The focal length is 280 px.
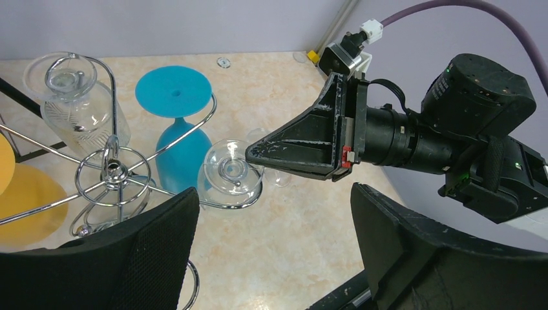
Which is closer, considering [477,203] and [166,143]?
[477,203]

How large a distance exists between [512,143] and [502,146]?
0.098 ft

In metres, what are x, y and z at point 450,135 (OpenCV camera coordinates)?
(0.158, -0.017, 0.253)

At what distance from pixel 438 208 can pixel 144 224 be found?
87.8 centimetres

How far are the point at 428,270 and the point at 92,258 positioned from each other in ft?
0.272

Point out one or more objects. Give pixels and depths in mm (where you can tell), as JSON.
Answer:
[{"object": "clear glass", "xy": [231, 170]}, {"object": "rack", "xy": [111, 170], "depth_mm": 227}, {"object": "blue glass", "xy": [176, 93]}]

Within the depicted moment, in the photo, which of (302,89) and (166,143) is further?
(302,89)

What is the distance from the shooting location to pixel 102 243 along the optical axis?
72mm

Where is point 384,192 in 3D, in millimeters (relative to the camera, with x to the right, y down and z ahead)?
(309, 110, 810)

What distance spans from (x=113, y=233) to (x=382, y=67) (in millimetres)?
900

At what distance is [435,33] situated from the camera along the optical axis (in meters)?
0.708

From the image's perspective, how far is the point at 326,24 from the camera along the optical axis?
3.040 feet

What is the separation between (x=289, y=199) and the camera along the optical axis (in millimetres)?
674

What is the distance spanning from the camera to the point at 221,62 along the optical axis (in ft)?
2.663

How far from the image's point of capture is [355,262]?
65.6 centimetres

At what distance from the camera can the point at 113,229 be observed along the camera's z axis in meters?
0.089

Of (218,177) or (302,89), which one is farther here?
(302,89)

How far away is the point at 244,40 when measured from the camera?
0.830 m
